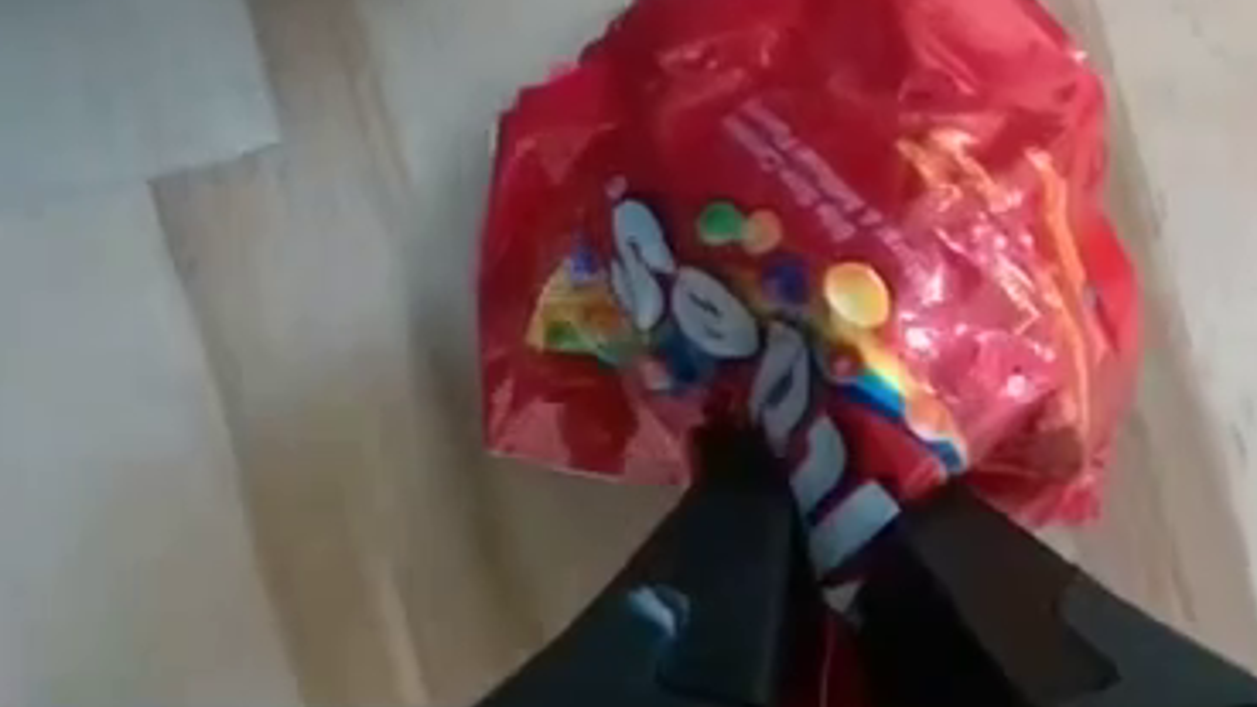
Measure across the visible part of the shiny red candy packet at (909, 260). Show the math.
Real size ≈ 6.3 cm
Endpoints: (523, 90), (1133, 359)
Size in pixels = √((1133 − 523)² + (359 − 90)²) = 667 px
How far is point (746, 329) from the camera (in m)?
0.094
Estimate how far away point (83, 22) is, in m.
0.112
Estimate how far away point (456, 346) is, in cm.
11.5
